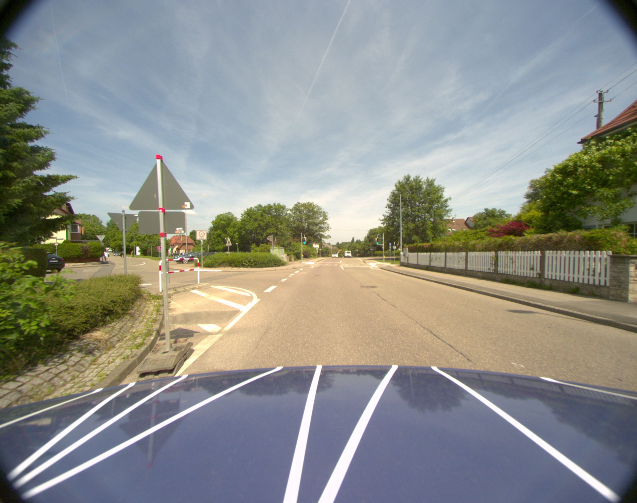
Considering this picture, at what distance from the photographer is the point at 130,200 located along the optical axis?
3082 mm

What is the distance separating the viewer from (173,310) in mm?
6870

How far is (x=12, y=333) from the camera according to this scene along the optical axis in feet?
7.84

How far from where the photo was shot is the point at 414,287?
428 inches

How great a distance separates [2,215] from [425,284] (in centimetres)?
1628

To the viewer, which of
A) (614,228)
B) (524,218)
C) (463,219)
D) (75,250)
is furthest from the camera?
(463,219)

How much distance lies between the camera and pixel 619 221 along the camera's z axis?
7724mm

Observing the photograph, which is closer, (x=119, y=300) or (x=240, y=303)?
(x=119, y=300)

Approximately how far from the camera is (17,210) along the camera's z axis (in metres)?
7.08

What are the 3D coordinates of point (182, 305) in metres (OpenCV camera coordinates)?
(-4.56, 1.73, 7.46)

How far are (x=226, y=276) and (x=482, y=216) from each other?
61.6m

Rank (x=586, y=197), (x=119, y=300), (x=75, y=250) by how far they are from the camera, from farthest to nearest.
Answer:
(x=75, y=250)
(x=586, y=197)
(x=119, y=300)

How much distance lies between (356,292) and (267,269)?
1296 cm

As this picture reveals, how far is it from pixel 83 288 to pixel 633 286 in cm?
1413

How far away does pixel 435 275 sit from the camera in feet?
49.8

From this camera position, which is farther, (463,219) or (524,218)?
(463,219)

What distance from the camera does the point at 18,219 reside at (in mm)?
7202

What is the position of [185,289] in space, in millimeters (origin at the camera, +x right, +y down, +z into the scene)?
(-5995, 1565, 9973)

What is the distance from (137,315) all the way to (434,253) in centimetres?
1763

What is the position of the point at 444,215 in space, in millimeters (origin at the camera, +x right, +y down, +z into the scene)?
(19708, -6143, 35419)

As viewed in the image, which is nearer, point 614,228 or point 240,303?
point 240,303

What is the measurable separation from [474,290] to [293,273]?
12.3 metres

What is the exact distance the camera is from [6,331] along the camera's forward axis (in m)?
2.25
